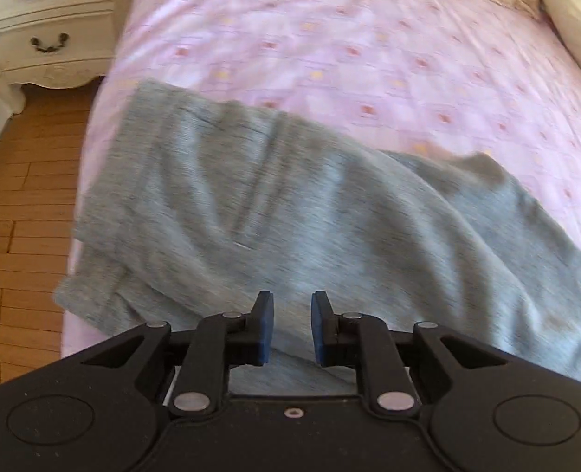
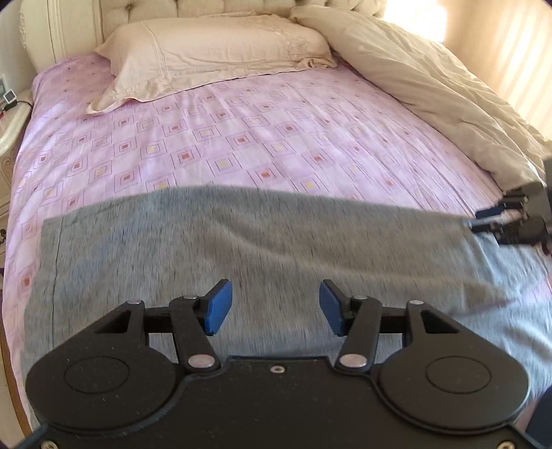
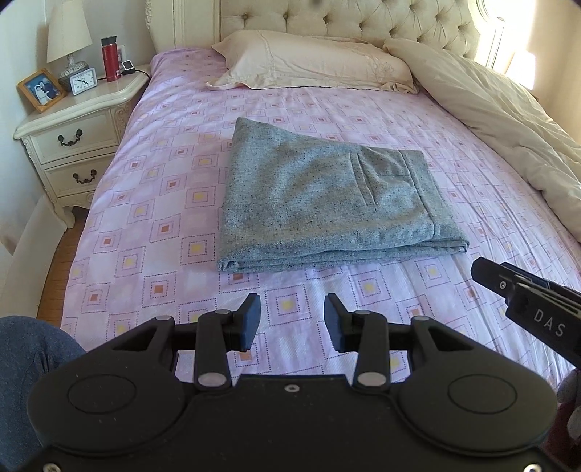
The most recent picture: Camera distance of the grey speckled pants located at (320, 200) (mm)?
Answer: 266 millimetres
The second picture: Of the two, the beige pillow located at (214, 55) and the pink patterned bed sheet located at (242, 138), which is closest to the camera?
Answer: the pink patterned bed sheet
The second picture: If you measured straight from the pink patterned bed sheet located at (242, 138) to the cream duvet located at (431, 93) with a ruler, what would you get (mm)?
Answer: 482 millimetres
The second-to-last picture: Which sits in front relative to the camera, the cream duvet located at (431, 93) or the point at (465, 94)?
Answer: the cream duvet located at (431, 93)
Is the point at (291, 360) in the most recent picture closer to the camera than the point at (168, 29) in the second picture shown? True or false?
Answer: true
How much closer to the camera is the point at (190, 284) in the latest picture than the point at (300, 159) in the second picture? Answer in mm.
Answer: 98 millimetres
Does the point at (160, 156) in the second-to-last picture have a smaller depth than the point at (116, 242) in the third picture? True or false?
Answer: false
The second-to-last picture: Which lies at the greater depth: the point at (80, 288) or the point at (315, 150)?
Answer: the point at (315, 150)
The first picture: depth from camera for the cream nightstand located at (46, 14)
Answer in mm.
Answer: 531 millimetres
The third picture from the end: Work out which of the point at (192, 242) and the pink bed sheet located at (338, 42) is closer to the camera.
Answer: the point at (192, 242)
